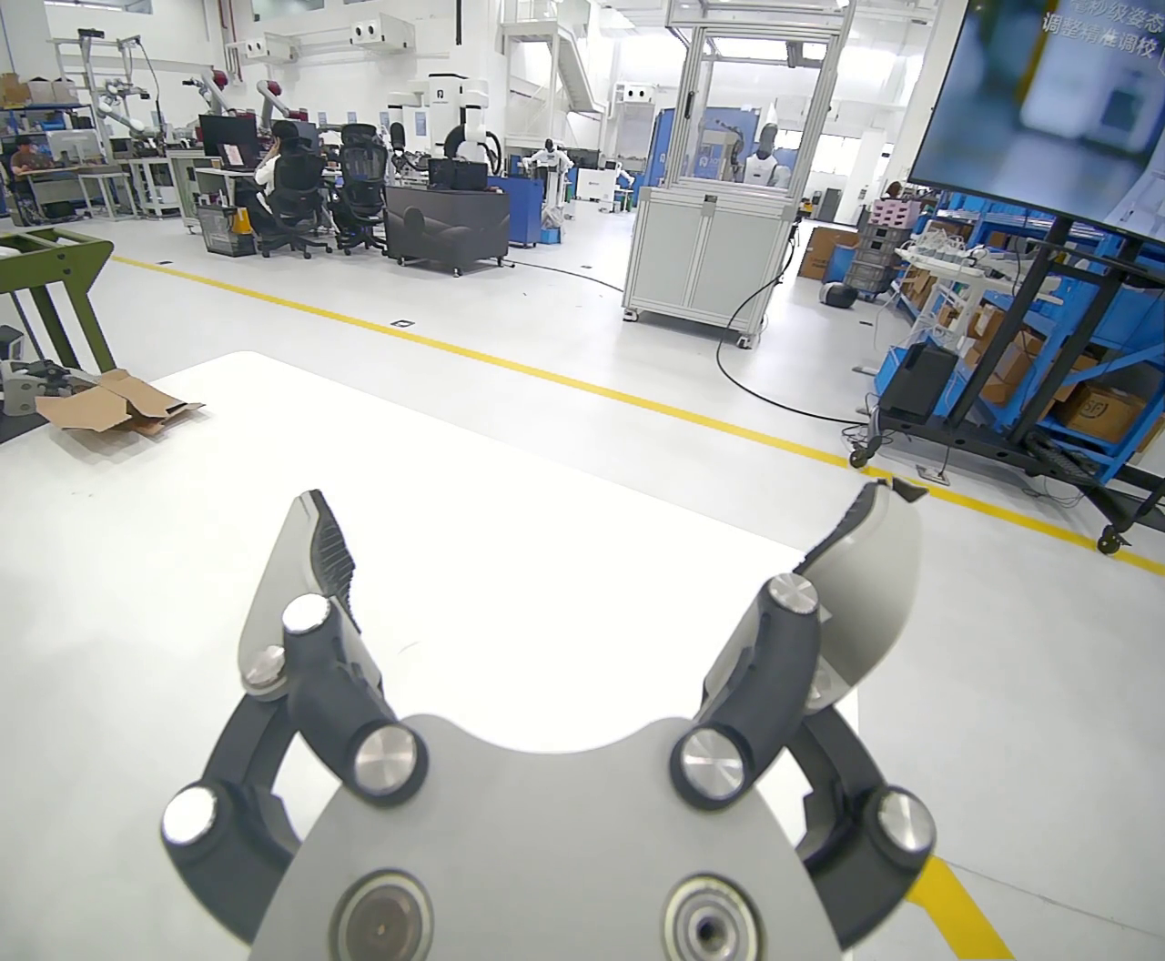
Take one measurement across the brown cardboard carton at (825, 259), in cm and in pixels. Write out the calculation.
True size ≈ 58.9 cm
Endpoints: (820, 279), (836, 228)
Apparent size = √((836 − 820)² + (279 − 228)²) = 53 px
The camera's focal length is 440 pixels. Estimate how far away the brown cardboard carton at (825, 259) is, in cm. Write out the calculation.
Distance = focal length × true size / apparent size = 440 × 58.9 / 53 = 489.0 cm
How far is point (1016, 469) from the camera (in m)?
1.925
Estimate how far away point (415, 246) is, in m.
3.291
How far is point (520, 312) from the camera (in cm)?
297.2
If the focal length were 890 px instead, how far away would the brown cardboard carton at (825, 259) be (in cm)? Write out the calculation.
Distance = focal length × true size / apparent size = 890 × 58.9 / 53 = 989.1 cm
